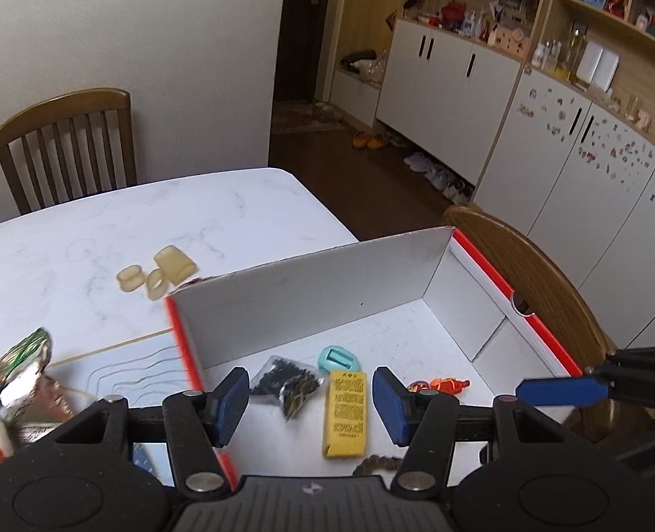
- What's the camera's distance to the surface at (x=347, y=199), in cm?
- 196.1 cm
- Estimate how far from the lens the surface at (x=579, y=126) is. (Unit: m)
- 1.273 m
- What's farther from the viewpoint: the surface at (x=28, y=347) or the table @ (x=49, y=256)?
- The table @ (x=49, y=256)
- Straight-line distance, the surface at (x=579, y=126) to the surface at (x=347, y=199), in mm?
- 1290 mm
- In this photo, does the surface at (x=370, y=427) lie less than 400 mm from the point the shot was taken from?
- Yes
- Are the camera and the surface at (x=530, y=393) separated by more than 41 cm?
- No
